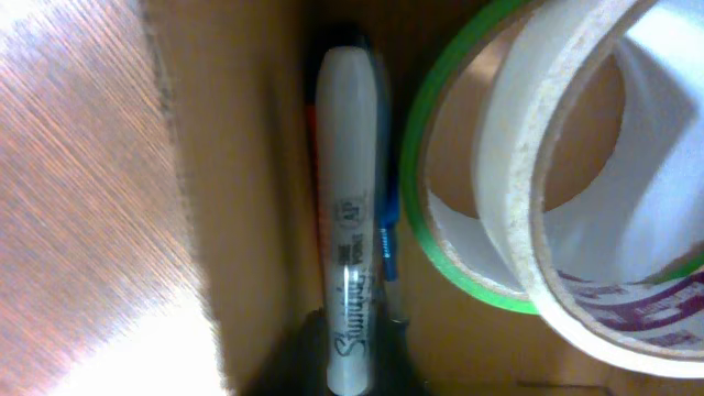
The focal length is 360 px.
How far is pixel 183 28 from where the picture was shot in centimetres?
12.8

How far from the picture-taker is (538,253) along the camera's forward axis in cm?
6.8

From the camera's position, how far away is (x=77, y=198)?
0.16 metres

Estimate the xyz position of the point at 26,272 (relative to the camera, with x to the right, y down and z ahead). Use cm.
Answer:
(-15.9, 3.7, 17.5)

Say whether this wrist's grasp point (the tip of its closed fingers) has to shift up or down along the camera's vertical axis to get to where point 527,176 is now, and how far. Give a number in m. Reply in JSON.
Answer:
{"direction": "up", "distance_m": 0.038}

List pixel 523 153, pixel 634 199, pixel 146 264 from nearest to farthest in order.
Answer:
pixel 523 153 < pixel 634 199 < pixel 146 264

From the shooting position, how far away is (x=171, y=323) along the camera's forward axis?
0.592 feet

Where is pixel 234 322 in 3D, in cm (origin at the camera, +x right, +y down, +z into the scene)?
(-5.7, 6.3, 17.7)

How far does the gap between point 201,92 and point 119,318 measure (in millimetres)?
128

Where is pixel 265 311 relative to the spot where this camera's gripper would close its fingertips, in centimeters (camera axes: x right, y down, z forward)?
(-4.0, 2.1, 7.8)

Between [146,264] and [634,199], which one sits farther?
[146,264]

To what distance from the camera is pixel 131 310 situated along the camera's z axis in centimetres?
17.9

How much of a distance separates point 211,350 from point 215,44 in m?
0.15

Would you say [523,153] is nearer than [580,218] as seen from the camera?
Yes

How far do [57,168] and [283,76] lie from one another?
4.29 inches

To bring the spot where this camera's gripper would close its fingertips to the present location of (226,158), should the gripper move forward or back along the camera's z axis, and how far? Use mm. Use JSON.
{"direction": "forward", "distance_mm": 50}

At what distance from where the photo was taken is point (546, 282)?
70mm

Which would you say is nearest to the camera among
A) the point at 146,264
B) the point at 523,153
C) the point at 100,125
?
the point at 523,153

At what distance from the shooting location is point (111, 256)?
6.60 inches

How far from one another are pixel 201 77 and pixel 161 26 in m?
0.02

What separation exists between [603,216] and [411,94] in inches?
3.28

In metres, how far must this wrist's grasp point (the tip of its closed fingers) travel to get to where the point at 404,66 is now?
0.09

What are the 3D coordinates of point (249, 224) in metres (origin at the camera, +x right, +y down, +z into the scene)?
(-0.043, 0.012, 0.155)

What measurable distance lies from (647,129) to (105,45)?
0.20 meters

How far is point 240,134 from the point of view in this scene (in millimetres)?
140

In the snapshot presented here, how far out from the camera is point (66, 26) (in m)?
0.13
